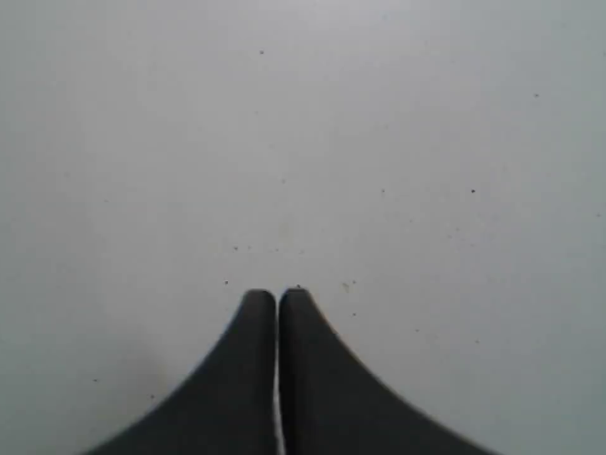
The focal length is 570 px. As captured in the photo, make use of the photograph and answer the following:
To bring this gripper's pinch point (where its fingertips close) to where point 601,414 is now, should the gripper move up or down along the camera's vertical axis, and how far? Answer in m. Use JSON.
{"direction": "down", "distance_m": 0.049}

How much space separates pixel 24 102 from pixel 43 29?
0.065 ft

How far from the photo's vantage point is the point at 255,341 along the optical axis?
0.093m

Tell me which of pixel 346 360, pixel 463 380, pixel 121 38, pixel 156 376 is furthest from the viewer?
pixel 463 380

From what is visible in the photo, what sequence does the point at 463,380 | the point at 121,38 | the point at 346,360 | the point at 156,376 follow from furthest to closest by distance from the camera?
the point at 463,380 → the point at 156,376 → the point at 121,38 → the point at 346,360

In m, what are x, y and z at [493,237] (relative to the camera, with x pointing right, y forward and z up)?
(0.064, 0.198, -0.003)

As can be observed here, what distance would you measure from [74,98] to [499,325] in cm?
15.8

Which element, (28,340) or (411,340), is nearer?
(28,340)

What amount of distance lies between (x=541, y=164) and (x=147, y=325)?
0.455 ft

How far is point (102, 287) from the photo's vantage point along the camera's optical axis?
16.4 centimetres

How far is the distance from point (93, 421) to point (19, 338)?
0.111ft

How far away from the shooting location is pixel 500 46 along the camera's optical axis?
18.0 cm

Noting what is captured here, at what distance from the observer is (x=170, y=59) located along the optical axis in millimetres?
155

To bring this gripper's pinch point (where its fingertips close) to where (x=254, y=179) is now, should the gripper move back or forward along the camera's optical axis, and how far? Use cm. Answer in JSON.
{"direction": "forward", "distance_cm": 4.6}

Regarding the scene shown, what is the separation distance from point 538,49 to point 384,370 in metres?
0.116

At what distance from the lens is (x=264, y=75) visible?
163 millimetres

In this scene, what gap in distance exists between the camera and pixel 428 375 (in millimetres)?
203

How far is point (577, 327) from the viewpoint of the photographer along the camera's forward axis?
217mm

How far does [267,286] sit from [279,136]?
4.7cm

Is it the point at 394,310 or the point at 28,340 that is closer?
the point at 28,340

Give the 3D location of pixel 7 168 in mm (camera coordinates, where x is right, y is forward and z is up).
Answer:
(-79, 149, 16)

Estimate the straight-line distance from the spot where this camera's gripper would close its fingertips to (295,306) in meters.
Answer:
0.017

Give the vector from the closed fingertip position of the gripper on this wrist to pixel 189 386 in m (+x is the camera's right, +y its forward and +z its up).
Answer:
(-0.011, -0.044, 0.000)

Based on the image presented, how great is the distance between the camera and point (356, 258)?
7.29 inches

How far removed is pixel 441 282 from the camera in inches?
7.73

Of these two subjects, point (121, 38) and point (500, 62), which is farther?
point (500, 62)

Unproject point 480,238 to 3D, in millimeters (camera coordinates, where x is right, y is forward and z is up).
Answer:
(60, 197, -4)
